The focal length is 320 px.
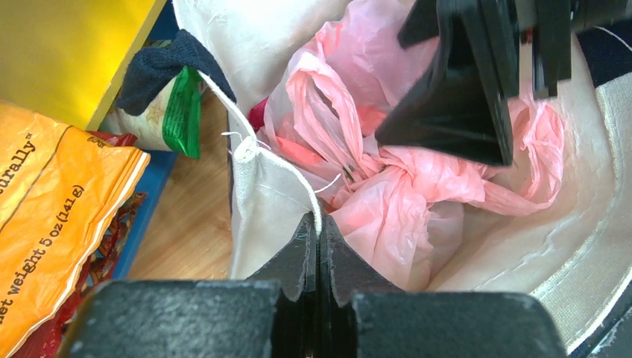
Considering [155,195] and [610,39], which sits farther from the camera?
[155,195]

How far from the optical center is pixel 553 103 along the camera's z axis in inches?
7.65

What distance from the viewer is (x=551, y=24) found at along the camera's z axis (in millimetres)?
128

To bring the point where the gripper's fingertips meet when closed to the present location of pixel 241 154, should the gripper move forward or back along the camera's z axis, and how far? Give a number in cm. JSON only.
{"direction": "back", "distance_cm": 2.0}

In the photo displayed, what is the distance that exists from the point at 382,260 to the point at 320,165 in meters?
0.08

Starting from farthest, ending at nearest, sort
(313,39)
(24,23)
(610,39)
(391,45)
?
(24,23), (313,39), (391,45), (610,39)

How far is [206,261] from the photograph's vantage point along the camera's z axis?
369 millimetres

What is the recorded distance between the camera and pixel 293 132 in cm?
25.2

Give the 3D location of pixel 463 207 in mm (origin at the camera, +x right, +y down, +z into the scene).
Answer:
(100, 18, 225)

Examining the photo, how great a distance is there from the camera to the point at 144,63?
0.518 ft

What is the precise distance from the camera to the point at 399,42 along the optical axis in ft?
0.81

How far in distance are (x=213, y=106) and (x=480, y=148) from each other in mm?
362

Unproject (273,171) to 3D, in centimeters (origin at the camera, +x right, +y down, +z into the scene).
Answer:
(-2.0, -0.4, 13.2)

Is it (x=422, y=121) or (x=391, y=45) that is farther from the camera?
(x=391, y=45)

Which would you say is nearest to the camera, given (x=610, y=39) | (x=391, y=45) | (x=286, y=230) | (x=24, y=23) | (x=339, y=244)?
(x=339, y=244)

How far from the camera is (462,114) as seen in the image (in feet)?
0.53

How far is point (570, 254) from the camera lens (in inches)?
6.30

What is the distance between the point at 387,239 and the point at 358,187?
42 mm

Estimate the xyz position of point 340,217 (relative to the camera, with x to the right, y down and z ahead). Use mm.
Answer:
(12, 23, 210)

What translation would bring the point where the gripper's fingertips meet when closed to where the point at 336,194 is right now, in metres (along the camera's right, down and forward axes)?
(0.012, -0.008, 0.086)

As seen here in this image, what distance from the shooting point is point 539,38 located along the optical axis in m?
0.13

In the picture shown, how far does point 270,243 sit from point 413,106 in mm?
99

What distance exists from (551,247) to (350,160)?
12.8 centimetres

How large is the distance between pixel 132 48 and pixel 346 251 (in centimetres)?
30.7

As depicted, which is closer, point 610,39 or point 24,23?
point 610,39

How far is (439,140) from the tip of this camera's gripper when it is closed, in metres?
0.09

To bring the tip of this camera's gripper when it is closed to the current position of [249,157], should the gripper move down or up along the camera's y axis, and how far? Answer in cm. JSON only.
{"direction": "up", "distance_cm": 2.7}
